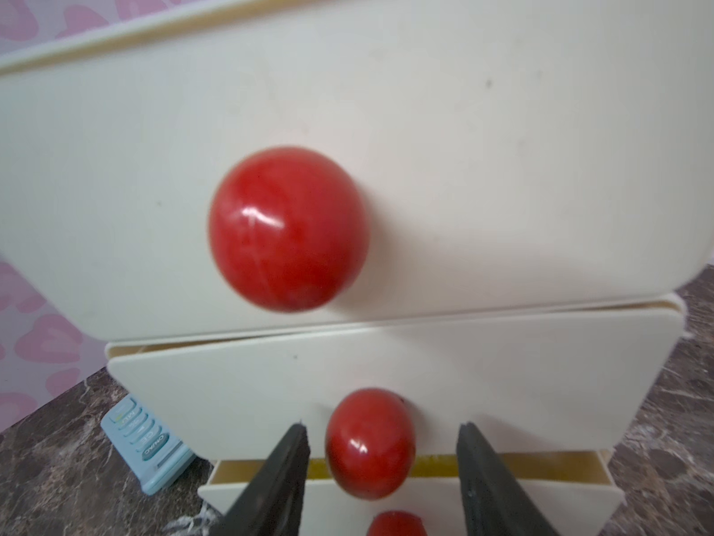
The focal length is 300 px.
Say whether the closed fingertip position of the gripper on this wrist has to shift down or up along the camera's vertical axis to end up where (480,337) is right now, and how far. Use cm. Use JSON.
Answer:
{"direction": "up", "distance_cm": 3.2}

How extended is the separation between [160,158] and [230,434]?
10.7 centimetres

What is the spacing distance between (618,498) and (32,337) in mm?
541

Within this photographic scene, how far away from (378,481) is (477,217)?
0.250 feet

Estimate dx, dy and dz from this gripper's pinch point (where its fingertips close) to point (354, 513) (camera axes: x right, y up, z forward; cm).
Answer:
(-0.9, -5.9, 4.9)

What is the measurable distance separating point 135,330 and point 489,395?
0.119m

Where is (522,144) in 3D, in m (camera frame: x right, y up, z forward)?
(0.035, 0.024, 0.060)

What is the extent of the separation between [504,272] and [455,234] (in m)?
0.017

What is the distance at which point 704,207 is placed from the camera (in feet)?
0.198

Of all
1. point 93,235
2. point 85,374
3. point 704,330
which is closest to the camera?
point 93,235

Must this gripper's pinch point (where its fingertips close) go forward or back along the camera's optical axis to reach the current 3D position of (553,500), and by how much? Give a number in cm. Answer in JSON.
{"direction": "forward", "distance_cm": 2.0}

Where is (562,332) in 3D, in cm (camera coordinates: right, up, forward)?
(5.9, -1.7, 8.1)

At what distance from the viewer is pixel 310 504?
143mm

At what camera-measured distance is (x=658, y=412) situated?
181 mm

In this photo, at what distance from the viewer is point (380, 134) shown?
0.063m

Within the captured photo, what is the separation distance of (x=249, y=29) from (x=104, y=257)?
0.233 ft

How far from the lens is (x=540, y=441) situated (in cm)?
10.9

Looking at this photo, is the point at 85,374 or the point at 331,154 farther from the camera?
the point at 85,374

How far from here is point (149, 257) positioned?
0.088 m

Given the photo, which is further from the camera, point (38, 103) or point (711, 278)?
point (711, 278)

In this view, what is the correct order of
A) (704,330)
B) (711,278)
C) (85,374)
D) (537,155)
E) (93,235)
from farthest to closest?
1. (85,374)
2. (711,278)
3. (704,330)
4. (93,235)
5. (537,155)

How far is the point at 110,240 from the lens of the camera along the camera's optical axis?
0.283ft

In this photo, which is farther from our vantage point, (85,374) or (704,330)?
(85,374)

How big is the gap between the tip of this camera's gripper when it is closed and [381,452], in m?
0.006

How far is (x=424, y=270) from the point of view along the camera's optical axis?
77 mm

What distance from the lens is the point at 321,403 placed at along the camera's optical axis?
0.367 ft

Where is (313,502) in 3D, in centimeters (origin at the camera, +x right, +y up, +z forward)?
(-2.0, -10.3, 14.3)
